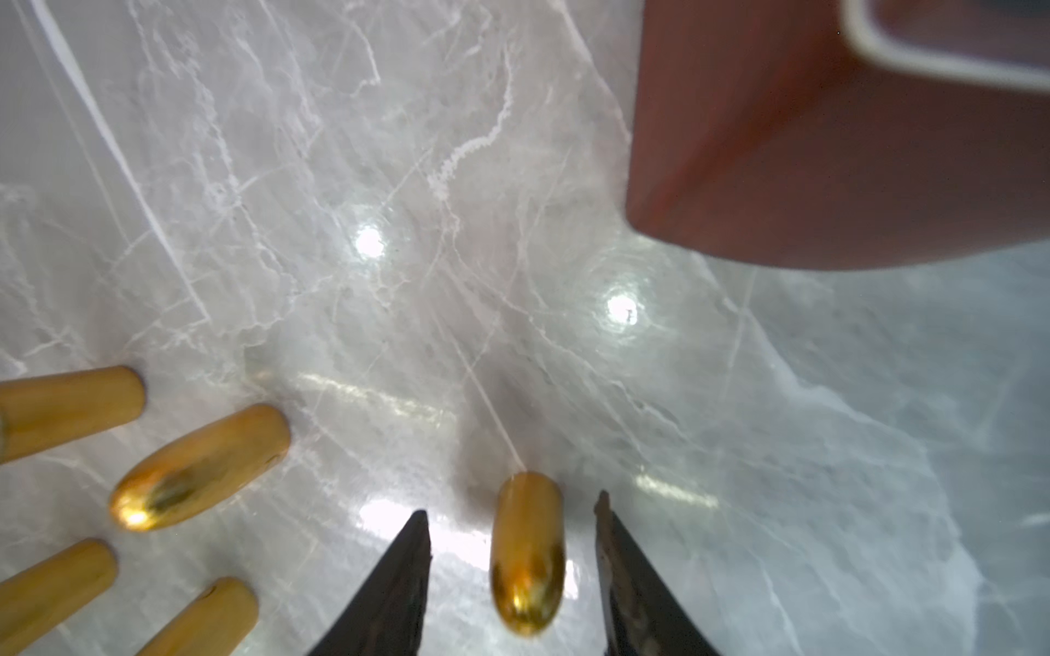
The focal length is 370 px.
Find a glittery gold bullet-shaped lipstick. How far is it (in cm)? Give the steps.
Position in the image: (213, 461)
Opposite edges: (182, 436), (217, 502)
Apparent size = √((217 - 182)² + (502 - 436)²) = 75 px
Actual size ≈ 1.7 cm
Depth = focal length × actual size / apparent size = 370 × 1.7 / 75 = 8.4 cm
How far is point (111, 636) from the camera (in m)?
0.126
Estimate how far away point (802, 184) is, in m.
0.061
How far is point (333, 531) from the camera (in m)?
0.116
